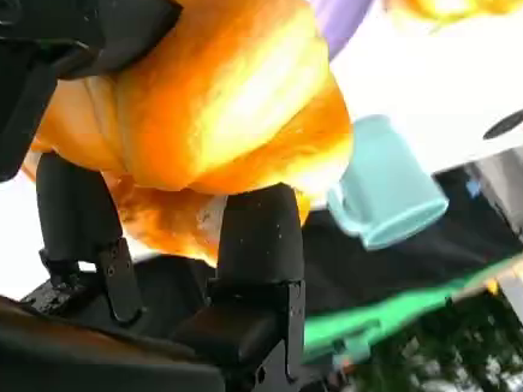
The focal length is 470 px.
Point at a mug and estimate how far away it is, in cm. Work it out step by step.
Position in the image: (386, 200)
Edge pixels: (333, 217), (414, 158)
Size in the image = sqrt((414 - 333)^2 + (217 - 158)^2) = 100 px
Actual size: about 8.6 cm
Depth = focal length * actual size / size in the image = 470 * 8.6 / 100 = 40.4 cm
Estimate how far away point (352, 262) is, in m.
0.840
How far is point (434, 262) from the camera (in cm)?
89.9
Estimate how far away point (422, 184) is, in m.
0.398
